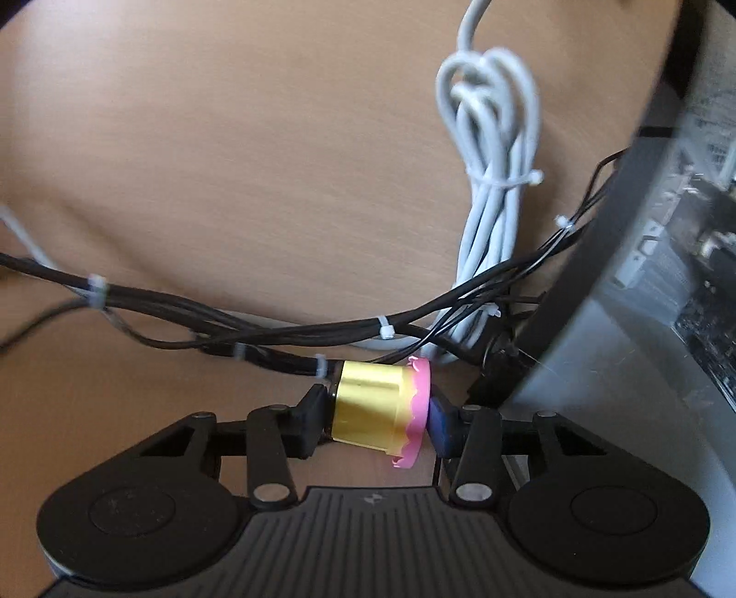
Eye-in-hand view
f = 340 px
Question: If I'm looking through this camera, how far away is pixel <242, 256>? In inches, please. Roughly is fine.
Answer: 7 inches

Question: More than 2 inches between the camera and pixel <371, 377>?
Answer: yes

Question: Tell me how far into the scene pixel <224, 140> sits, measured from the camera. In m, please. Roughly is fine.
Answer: 0.14 meters

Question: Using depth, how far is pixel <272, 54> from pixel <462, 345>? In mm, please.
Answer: 197 millimeters

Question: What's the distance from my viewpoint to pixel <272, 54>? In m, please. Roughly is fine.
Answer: 0.12 meters

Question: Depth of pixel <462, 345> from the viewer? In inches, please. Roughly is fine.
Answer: 8 inches

